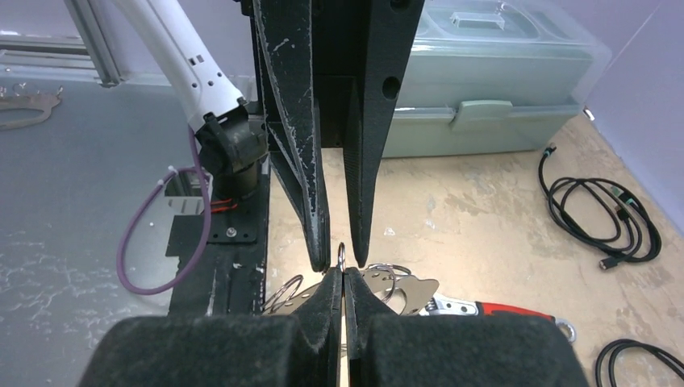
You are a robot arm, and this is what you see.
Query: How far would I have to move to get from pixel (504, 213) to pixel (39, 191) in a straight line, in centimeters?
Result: 70.7 centimeters
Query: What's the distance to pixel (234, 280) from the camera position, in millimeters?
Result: 453 millimeters
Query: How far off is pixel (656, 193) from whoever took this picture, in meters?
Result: 0.669 meters
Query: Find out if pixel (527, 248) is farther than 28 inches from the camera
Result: no
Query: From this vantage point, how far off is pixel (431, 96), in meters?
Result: 0.528 meters
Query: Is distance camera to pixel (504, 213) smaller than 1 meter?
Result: yes
